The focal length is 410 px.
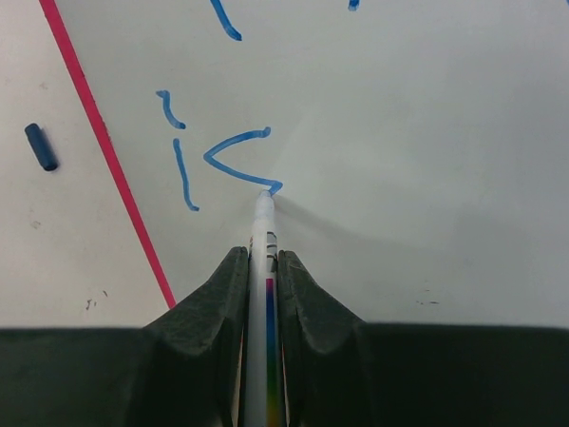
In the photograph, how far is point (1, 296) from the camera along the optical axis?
32.6cm

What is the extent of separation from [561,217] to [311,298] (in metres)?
0.127

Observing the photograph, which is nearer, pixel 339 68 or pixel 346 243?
pixel 339 68

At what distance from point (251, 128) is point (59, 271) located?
0.236m

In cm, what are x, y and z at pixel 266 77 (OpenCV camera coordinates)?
(-0.7, -5.1, 15.3)

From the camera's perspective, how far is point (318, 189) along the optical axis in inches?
7.09

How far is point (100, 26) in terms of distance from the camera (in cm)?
15.1

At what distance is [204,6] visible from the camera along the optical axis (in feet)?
0.464

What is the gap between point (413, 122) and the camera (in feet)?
0.505

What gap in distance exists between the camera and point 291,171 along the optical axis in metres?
0.177

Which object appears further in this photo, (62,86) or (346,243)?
(62,86)

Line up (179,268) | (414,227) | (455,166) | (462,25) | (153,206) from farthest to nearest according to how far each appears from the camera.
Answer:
(179,268)
(153,206)
(414,227)
(455,166)
(462,25)

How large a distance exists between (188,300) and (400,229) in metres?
0.118

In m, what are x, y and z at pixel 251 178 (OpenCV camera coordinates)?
(-0.015, -0.016, 0.183)

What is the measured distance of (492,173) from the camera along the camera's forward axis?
160 millimetres

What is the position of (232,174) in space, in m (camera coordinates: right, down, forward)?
(-0.023, -0.017, 0.183)

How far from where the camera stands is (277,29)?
0.466 ft

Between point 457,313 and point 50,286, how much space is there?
0.292 meters

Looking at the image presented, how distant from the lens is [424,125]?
0.504 feet

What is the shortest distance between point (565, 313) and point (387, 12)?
0.536 feet

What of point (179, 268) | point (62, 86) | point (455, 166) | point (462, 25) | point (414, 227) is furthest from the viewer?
point (62, 86)

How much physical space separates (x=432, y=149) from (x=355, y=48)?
0.160 ft

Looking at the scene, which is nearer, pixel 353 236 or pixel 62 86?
pixel 353 236
